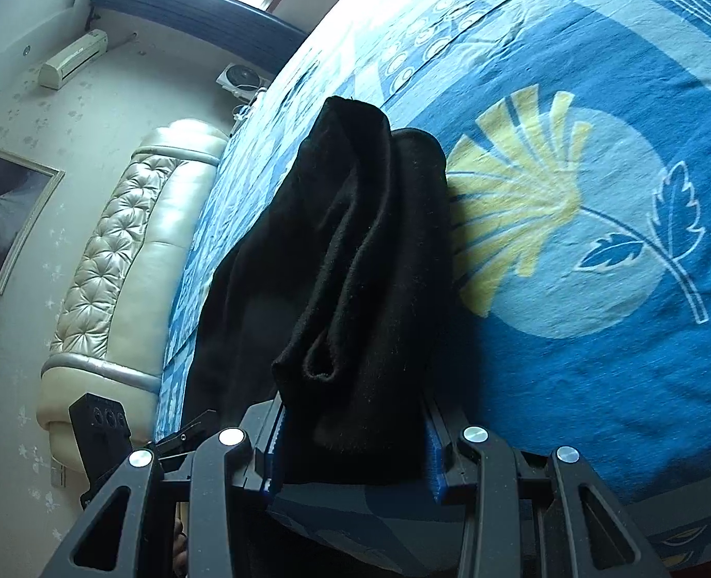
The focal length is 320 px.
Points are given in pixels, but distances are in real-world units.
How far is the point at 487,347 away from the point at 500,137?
0.101m

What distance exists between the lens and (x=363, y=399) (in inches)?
3.82

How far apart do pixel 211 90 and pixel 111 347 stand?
2314 mm

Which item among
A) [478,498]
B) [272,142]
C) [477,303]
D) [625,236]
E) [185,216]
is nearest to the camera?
[478,498]

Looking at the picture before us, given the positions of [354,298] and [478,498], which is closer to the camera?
[478,498]

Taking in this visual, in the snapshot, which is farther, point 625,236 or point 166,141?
point 166,141

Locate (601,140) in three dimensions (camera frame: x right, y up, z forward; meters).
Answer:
(0.097, 0.059, 0.087)

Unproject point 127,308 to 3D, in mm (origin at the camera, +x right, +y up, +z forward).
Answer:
(-928, -73, 1055)

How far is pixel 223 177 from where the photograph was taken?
1.337 m

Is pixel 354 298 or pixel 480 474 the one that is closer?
pixel 480 474

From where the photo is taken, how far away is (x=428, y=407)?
0.303 feet

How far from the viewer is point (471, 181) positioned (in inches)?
5.57

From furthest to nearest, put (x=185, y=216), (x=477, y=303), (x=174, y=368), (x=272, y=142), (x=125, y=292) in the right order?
(x=185, y=216) → (x=125, y=292) → (x=174, y=368) → (x=272, y=142) → (x=477, y=303)

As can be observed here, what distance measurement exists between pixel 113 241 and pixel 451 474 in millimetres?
1617

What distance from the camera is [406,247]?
0.112 meters

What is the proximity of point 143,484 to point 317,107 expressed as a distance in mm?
532

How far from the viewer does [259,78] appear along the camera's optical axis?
2.282m

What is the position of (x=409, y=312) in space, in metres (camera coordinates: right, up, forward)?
(0.018, -0.007, 0.102)

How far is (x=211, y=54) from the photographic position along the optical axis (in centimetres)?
214.8

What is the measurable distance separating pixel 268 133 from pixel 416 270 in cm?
80.1

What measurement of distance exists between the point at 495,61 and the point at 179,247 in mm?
1468

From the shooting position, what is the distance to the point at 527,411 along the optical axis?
0.090 metres

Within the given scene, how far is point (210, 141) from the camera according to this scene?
1.661 meters
